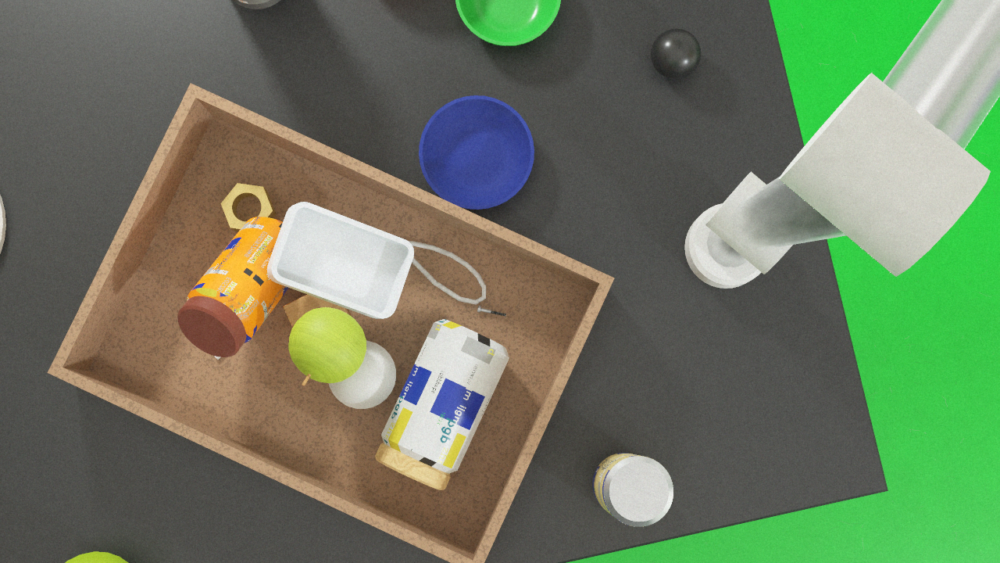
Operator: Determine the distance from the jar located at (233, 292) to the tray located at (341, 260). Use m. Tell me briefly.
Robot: From the jar located at (233, 292) to the tray located at (341, 260) it is 0.09 m.
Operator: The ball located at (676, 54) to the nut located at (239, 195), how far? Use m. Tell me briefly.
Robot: From the ball located at (676, 54) to the nut located at (239, 195) it is 0.39 m.
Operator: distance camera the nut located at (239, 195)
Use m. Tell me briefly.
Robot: The nut located at (239, 195) sits 1.22 m from the camera.
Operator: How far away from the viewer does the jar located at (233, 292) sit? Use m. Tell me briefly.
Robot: The z-distance from the camera to the jar located at (233, 292) is 1.13 m.
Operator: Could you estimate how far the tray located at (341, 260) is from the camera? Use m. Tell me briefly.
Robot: From the viewpoint of this photo, the tray located at (341, 260) is 1.17 m away.
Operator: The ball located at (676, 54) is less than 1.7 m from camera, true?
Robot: yes
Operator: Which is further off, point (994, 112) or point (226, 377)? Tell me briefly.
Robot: From the camera's viewpoint, the farther of point (994, 112) and point (226, 377) is point (994, 112).
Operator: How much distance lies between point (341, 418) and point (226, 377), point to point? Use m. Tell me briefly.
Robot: Taking depth into account, point (341, 418) and point (226, 377) are 0.10 m apart.
